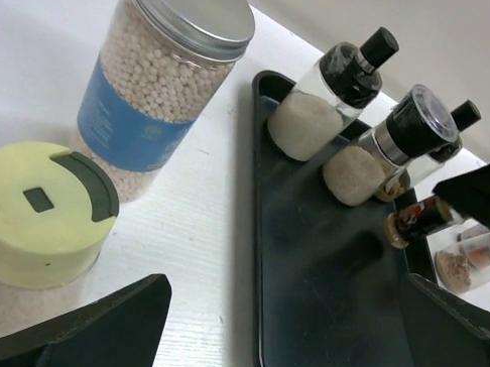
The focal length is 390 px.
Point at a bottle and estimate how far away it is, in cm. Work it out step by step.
Position in the image: (330, 97)
Opposite edges: (280, 149), (389, 33)
Size in the image = √((389 − 280)² + (149 − 33)²) = 159 px
Physical size ≈ 14.3 cm
Distance = focal length × physical size ÷ size in the image = 390 × 14.3 ÷ 159 = 35.1 cm
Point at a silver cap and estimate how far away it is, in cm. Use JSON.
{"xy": [212, 24], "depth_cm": 17.5}
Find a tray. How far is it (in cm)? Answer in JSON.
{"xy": [333, 352], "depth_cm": 33.3}
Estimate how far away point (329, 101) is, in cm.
35.2
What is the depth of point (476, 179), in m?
0.349
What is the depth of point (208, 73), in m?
0.190
